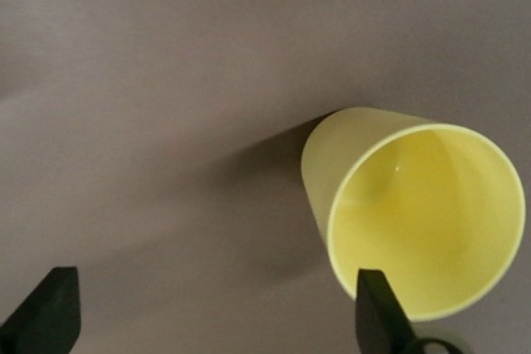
The yellow cup lies at roughly 9.7 inches from the camera.
With respect to the fingers, the yellow cup is located on the right.
